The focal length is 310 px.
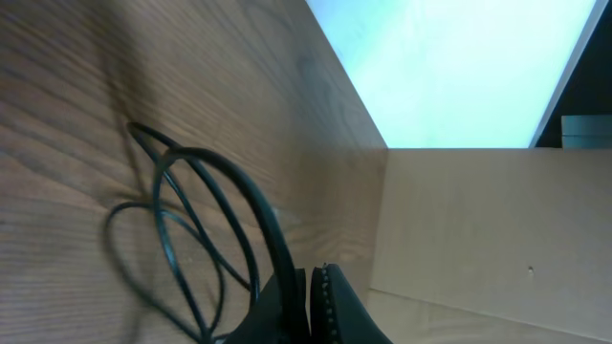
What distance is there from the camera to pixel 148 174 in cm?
24.8

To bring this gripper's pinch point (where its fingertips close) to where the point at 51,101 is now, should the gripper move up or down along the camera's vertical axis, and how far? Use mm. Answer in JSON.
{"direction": "up", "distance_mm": 77}

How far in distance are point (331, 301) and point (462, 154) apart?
2.895 ft

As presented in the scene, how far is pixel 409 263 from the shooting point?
32.02 inches

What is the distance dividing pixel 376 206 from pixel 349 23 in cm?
51.3

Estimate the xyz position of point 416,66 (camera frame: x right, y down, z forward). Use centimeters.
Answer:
(19.5, -19.2, 55.9)

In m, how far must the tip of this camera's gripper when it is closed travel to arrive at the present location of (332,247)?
0.52

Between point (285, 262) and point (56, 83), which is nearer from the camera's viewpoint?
point (285, 262)

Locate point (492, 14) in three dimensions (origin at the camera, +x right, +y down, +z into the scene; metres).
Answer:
(0.252, -0.216, 0.420)

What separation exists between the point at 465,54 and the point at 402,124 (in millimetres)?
290

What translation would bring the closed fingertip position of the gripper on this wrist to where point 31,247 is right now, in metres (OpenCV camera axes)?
(-0.164, 0.010, 0.088)

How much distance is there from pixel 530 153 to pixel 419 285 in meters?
0.43

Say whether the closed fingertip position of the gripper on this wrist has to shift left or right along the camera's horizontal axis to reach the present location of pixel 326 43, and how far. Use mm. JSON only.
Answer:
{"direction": "right", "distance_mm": 32}

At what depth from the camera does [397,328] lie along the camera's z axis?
774mm

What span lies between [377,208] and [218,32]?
0.67 meters

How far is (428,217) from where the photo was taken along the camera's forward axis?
829mm

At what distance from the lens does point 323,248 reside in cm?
56.6

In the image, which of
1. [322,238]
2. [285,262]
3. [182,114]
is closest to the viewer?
[285,262]

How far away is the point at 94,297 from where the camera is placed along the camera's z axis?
216mm

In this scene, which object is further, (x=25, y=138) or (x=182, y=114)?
(x=182, y=114)

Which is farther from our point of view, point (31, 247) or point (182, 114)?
point (182, 114)

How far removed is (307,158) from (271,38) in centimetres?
18.5

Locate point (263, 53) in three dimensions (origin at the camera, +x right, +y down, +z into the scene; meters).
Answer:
(-0.054, -0.144, 0.373)

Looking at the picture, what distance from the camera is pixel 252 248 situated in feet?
1.24

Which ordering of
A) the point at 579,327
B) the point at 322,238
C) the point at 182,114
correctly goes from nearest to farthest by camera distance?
the point at 182,114 → the point at 322,238 → the point at 579,327

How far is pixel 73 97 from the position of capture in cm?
19.7

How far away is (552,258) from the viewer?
2.251 ft
